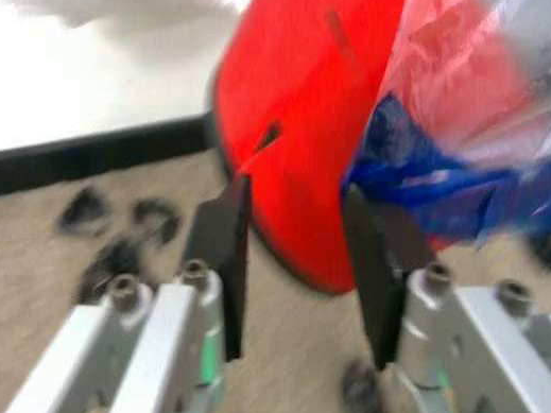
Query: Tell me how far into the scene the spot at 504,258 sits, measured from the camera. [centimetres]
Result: 59cm
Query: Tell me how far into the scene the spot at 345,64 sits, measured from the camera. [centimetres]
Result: 16cm
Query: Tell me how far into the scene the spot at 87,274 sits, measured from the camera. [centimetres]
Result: 40cm
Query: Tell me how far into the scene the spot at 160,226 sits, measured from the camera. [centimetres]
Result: 45cm
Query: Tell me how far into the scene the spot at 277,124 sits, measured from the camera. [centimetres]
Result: 19cm
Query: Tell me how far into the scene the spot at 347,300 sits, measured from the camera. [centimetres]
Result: 47cm
